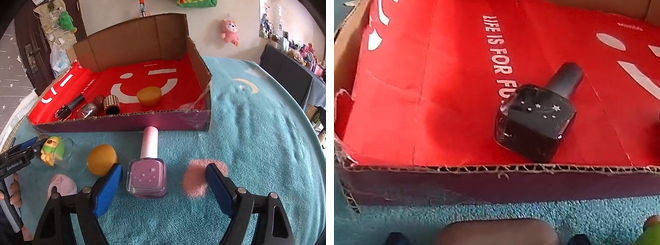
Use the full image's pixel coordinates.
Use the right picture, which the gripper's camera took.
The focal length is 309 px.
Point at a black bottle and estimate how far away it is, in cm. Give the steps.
Position in the image: (535, 122)
Edge pixels: (514, 92), (572, 122)
Size in the image = sqrt((572 - 514)^2 + (122 - 92)^2) = 65 px
Physical size ≈ 3.3 cm
Distance from the camera = focal length * physical size / size in the image = 309 * 3.3 / 65 = 15.7 cm
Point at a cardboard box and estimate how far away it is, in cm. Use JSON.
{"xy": [589, 169], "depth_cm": 10.3}
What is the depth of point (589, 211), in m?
0.141
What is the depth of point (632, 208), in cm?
14.5
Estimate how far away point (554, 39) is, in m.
0.241
